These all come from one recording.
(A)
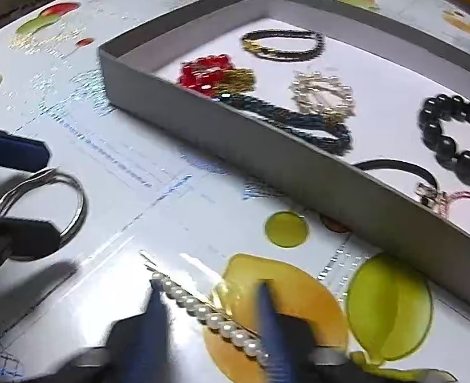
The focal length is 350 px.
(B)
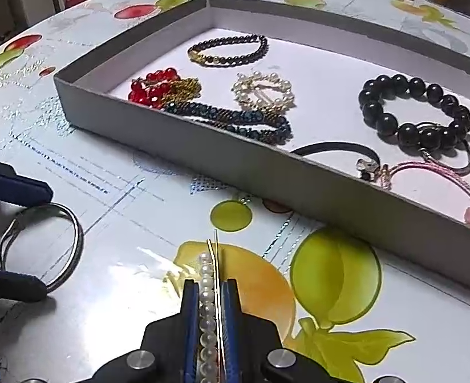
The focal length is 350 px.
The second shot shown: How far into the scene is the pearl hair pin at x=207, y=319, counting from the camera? About 11.4cm.
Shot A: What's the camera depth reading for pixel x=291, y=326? About 9.6cm.
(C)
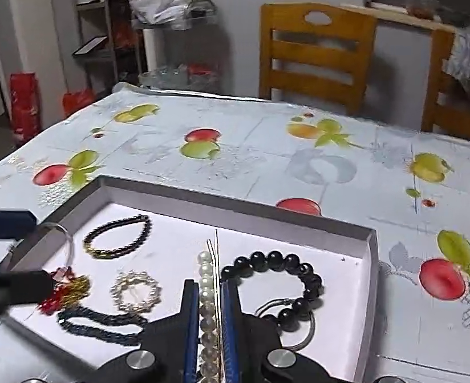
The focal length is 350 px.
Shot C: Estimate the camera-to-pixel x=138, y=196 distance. About 36.6cm.
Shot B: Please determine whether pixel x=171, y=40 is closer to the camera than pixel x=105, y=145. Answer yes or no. No.
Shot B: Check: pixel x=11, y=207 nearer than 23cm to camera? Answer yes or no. Yes.
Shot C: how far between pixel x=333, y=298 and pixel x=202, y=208 About 15.1cm.
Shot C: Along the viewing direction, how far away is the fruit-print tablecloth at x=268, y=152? About 48.0cm.
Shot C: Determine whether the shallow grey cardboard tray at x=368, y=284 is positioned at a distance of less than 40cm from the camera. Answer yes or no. Yes.
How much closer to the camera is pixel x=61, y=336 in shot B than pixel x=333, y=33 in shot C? 94.9cm.
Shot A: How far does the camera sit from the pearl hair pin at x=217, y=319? About 12.2cm.
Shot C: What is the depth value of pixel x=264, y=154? About 47.7cm.
